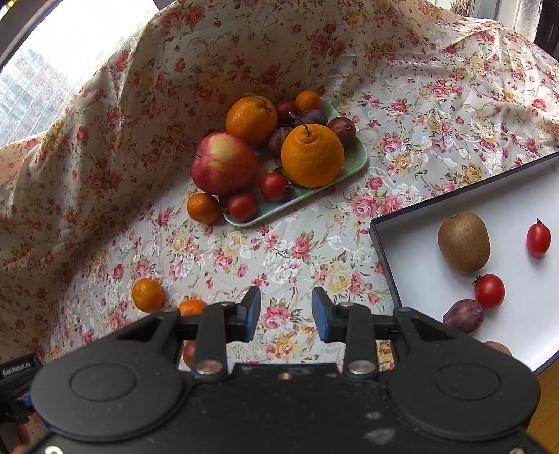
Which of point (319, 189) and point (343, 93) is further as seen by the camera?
point (343, 93)

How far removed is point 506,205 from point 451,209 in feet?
0.276

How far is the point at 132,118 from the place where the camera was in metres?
0.270

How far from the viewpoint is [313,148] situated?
246 millimetres

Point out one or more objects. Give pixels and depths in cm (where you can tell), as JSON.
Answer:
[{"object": "plum", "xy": [463, 316], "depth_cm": 18.7}, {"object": "kiwi", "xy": [464, 242], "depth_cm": 19.6}, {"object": "red apple", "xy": [224, 164], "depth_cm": 26.0}, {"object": "small mandarin", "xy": [203, 208], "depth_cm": 29.1}, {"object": "window", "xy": [42, 70]}, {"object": "pale green plate", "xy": [360, 159], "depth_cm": 29.6}]

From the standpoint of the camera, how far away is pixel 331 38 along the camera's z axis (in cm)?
28.8

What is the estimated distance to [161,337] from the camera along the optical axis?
0.221 feet

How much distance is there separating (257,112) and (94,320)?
395 millimetres

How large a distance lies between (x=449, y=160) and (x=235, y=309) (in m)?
0.299

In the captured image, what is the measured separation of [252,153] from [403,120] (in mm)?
207

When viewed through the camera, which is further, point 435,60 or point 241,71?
point 435,60

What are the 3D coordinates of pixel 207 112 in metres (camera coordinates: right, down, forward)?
(-0.106, -0.155, 0.312)

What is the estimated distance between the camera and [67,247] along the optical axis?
1.064 ft

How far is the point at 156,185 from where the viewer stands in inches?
14.28

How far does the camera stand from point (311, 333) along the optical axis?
0.800 feet

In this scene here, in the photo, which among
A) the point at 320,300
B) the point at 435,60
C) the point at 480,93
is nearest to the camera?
the point at 320,300

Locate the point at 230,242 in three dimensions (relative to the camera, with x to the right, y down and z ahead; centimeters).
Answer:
(-6.7, 1.6, 30.3)

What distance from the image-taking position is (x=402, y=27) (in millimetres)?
307
